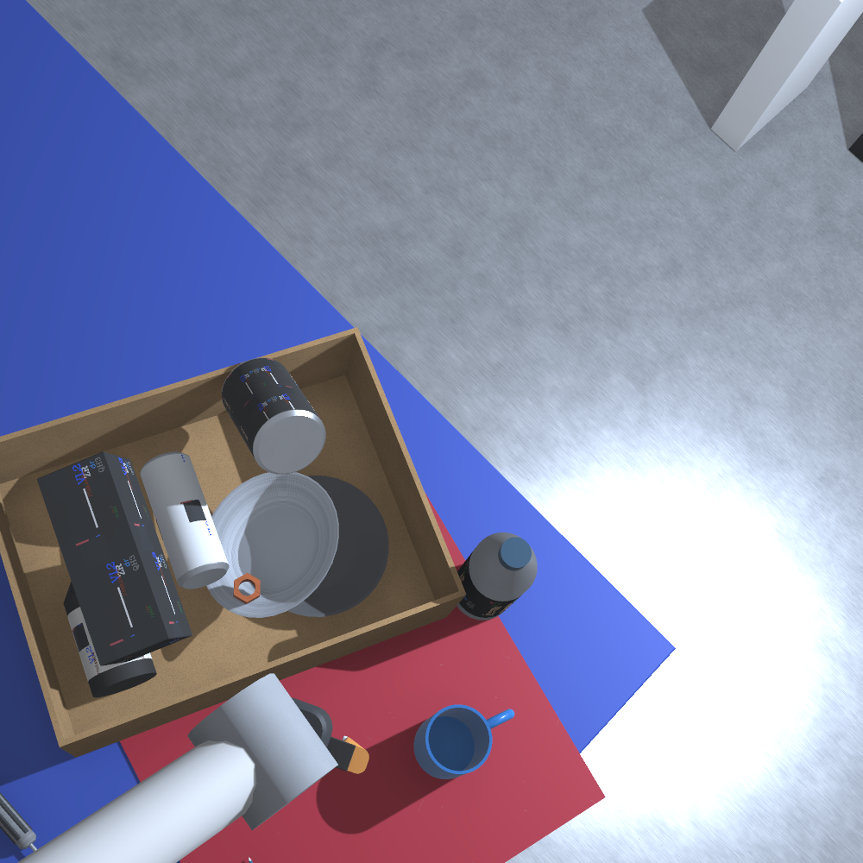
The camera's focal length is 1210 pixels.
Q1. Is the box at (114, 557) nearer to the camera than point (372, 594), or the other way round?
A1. Looks like the box at (114, 557).

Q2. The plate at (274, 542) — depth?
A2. About 1.25 m from the camera.

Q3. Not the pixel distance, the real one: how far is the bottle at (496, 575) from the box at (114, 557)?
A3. Straight line: 0.36 m.

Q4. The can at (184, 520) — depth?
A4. It's about 1.20 m away.

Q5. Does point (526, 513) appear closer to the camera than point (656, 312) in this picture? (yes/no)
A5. Yes

